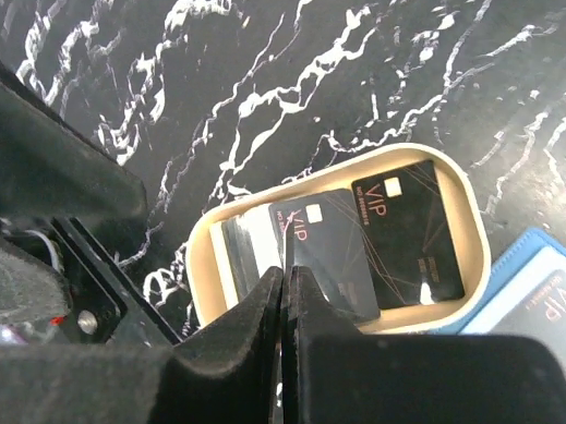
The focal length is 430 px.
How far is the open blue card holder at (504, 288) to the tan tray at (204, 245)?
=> 19.3 cm
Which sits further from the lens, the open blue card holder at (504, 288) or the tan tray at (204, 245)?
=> the tan tray
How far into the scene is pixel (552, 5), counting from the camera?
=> 23.7 cm
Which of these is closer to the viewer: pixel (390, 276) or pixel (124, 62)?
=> pixel (390, 276)
